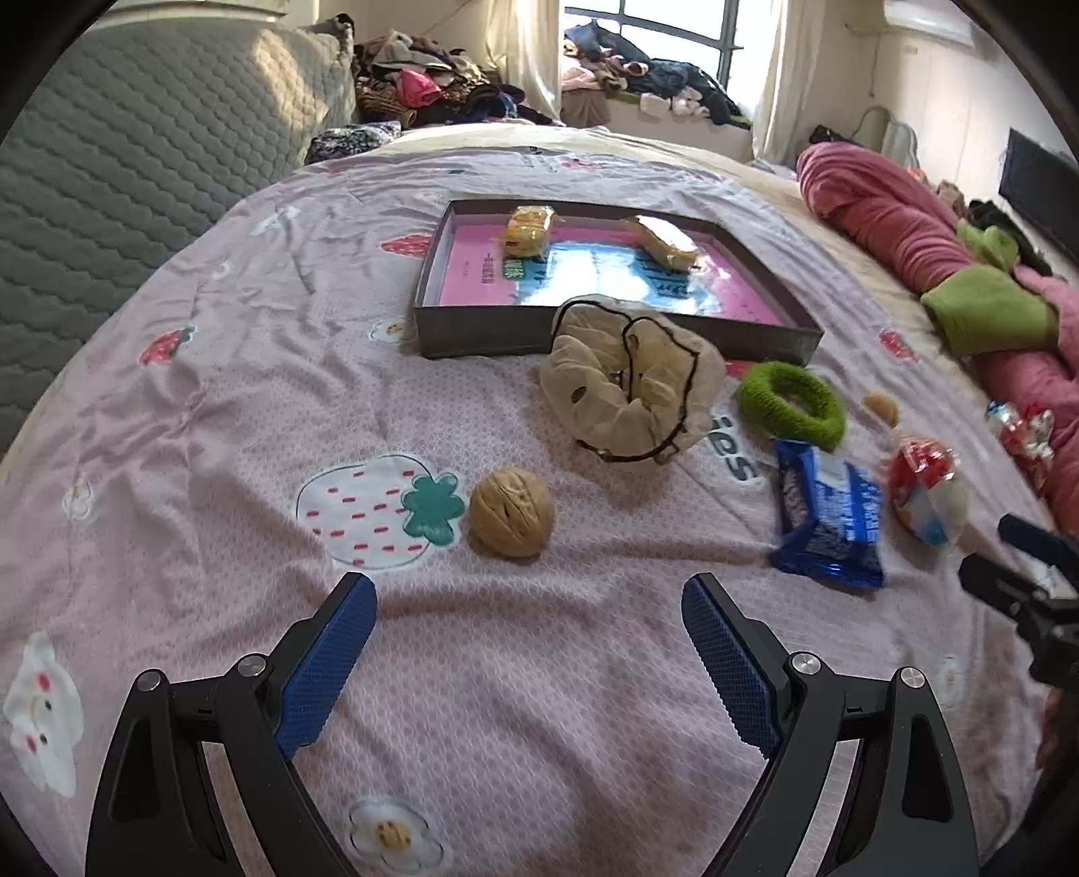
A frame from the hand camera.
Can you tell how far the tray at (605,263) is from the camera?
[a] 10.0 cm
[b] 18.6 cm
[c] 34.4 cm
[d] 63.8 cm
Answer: [c] 34.4 cm
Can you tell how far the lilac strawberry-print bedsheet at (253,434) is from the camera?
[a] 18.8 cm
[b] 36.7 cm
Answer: [a] 18.8 cm
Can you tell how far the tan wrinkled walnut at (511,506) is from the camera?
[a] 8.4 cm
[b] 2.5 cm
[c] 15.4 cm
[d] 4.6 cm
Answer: [c] 15.4 cm
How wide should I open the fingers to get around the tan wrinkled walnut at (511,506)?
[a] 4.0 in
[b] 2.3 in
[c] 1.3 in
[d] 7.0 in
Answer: [c] 1.3 in
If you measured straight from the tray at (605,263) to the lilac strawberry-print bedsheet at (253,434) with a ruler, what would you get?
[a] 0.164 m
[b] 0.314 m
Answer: [b] 0.314 m
